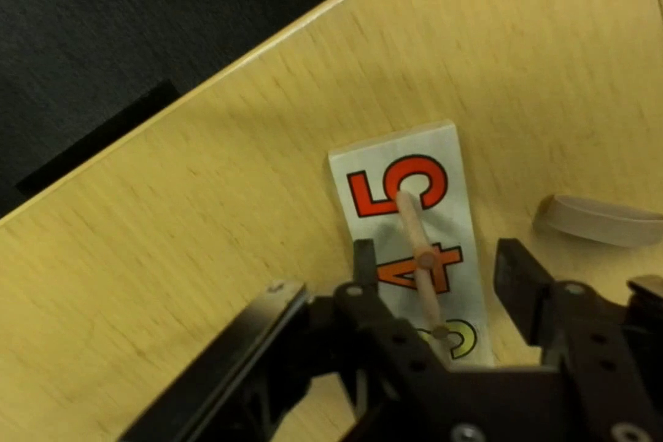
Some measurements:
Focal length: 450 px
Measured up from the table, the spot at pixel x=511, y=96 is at 0.0 cm.
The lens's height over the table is 18.8 cm.
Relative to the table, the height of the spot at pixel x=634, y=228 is 1.5 cm.
